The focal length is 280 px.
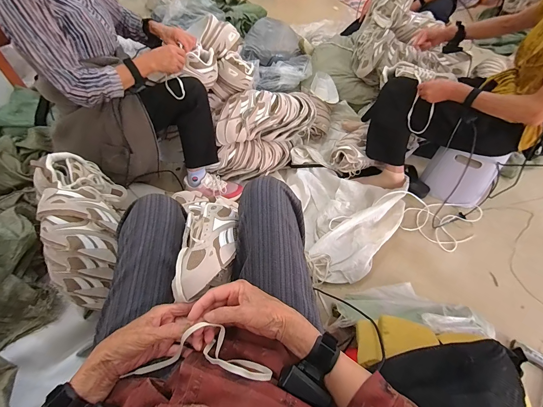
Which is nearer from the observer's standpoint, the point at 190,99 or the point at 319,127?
the point at 190,99

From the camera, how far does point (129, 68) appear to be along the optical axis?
2.500 feet

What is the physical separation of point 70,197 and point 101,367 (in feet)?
1.290

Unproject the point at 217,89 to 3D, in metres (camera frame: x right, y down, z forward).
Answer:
(-0.202, -0.428, 1.034)

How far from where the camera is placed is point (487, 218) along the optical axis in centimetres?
101.3

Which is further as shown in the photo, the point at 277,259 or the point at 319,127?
the point at 319,127

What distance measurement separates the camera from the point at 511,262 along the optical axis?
91.9 centimetres

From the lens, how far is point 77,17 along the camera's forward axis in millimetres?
707

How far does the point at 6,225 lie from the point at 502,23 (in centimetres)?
158.9

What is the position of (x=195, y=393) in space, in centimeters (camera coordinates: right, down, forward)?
(-8.6, 21.7, 31.4)

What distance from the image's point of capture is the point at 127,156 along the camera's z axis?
0.899 m

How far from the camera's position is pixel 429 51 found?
121.6cm

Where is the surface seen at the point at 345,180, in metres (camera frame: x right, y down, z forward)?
(0.294, -0.092, 1.088)

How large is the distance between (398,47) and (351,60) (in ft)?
0.827

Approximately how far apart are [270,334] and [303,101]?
894 millimetres

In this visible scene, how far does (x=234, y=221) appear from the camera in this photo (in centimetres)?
56.9

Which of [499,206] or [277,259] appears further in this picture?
[499,206]

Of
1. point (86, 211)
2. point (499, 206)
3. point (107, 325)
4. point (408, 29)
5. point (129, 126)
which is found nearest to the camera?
point (107, 325)

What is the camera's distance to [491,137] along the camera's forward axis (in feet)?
2.826

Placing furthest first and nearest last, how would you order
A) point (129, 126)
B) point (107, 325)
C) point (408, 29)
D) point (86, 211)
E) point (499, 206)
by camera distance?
1. point (408, 29)
2. point (499, 206)
3. point (129, 126)
4. point (86, 211)
5. point (107, 325)

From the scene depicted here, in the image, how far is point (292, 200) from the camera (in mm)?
552

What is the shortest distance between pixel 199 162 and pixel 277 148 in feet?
1.007

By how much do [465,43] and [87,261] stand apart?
194.1 centimetres
